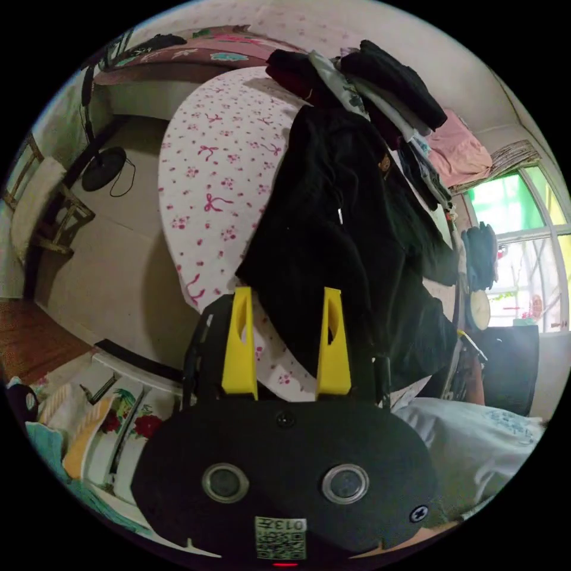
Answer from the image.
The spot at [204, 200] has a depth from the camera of 17.1 cm.
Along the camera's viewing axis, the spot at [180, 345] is 81.3 cm out.
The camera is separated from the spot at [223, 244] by 17.9 cm.
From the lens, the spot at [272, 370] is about 19.4 cm away.
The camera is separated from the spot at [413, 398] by 39.3 cm.
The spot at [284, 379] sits 20.0 cm from the camera.
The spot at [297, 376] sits 21.0 cm from the camera.
